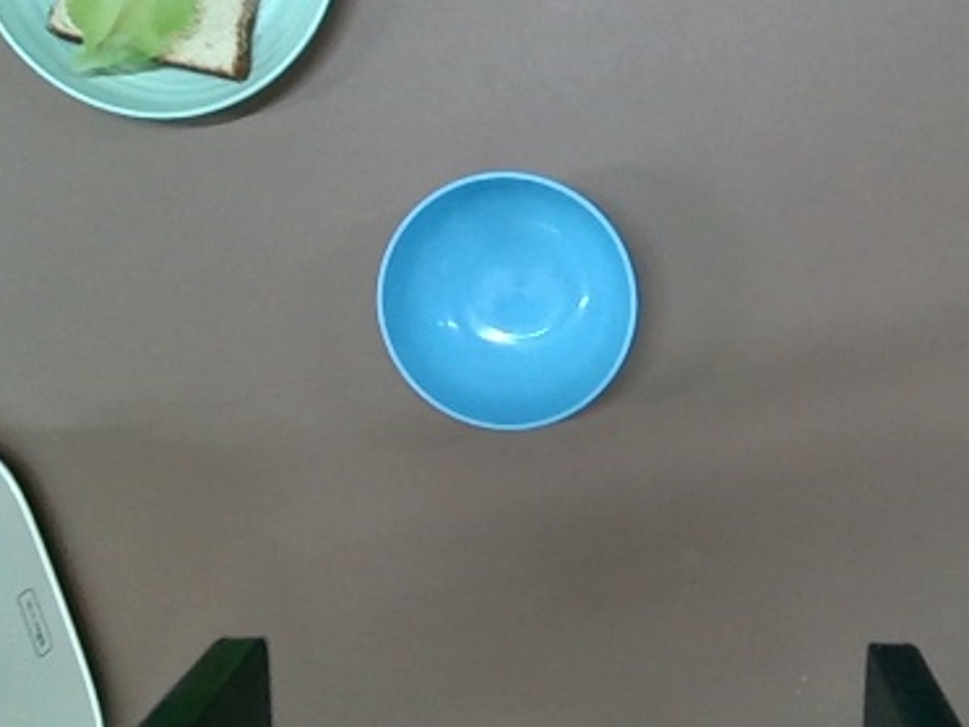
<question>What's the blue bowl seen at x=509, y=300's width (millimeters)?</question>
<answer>approximately 137 mm</answer>
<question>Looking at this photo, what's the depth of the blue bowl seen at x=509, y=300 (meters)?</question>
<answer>approximately 0.570 m</answer>
